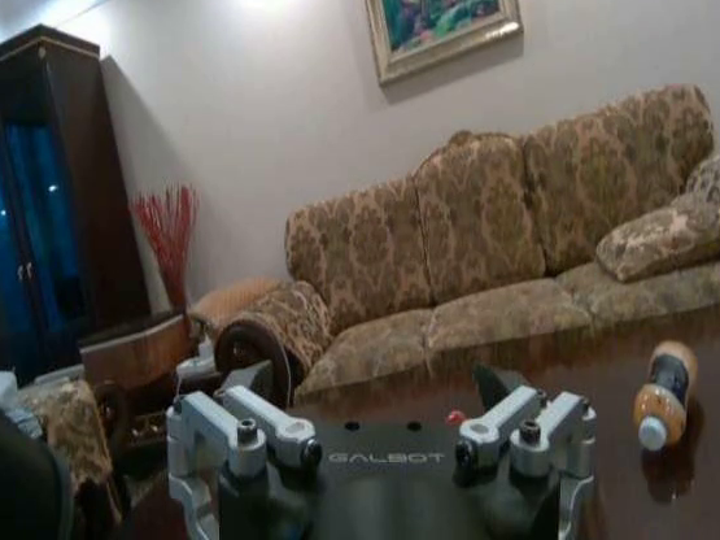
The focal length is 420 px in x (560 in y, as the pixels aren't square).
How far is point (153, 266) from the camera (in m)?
2.839
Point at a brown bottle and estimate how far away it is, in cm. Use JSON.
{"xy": [662, 396], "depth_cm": 61.7}
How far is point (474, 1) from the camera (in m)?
2.296
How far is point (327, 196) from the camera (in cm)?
252.8
